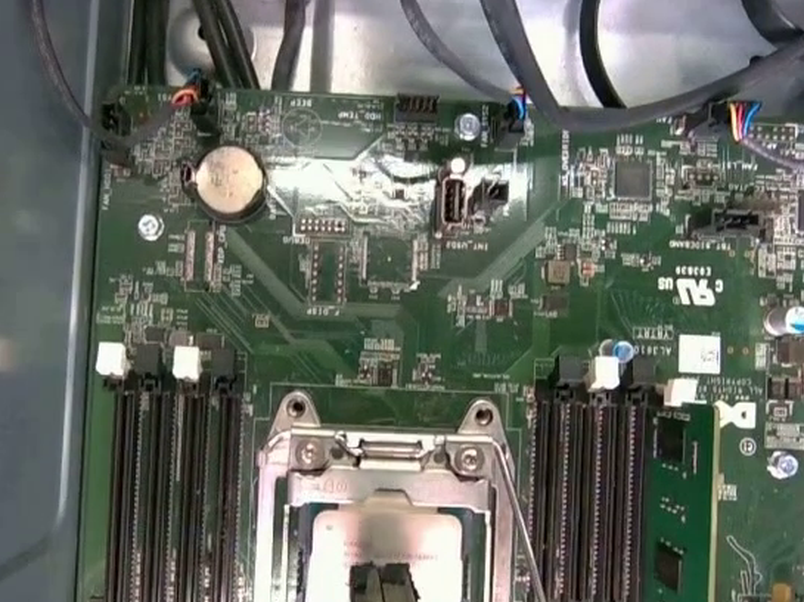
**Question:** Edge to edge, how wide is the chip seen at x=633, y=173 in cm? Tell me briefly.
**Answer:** 1.1cm, roughly.

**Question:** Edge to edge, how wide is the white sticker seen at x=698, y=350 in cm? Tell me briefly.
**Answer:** 1.3cm, roughly.

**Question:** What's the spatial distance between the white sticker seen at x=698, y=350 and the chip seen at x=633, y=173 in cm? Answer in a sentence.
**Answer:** The distance is about 5.8cm.

